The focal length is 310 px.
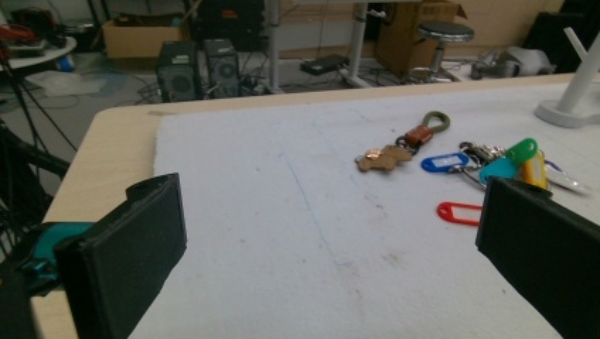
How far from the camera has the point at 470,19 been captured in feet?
8.785

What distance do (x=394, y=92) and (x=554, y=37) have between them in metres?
3.064

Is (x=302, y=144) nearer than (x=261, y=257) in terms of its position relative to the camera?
No

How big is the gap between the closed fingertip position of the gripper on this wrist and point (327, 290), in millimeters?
115

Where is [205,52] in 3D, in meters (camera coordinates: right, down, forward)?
(-0.494, -0.615, 1.628)

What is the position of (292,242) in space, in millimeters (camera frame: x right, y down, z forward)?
(-5, 56, 231)

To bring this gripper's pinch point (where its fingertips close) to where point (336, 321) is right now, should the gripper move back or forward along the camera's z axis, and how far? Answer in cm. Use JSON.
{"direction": "forward", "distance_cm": 7.2}

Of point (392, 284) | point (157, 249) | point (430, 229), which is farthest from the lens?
point (430, 229)

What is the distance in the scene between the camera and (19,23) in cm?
223.6

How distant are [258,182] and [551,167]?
306 mm

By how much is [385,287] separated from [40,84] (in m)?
2.487

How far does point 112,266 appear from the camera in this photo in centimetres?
5.7

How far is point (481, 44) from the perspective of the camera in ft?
9.361

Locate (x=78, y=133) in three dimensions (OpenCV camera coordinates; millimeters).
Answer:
(-1087, -172, 1502)

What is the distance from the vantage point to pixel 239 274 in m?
0.207

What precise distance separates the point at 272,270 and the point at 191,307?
55 millimetres

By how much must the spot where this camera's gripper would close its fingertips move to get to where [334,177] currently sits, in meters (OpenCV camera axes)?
(0.024, 0.002, 0.183)

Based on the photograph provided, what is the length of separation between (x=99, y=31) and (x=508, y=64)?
3.048 meters

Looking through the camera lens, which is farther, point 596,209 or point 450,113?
point 450,113

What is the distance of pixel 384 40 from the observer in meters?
2.436

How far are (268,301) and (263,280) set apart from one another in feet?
0.050

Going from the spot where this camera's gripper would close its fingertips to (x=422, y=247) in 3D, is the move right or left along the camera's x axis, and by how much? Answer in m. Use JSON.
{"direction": "right", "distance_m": 0.083}

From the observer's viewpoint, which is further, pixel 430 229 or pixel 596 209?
pixel 596 209

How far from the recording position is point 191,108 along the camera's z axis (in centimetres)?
43.9

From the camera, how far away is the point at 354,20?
1902 mm

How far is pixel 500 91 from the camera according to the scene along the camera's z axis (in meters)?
0.505

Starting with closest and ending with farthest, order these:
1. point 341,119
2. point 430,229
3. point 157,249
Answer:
point 157,249
point 430,229
point 341,119
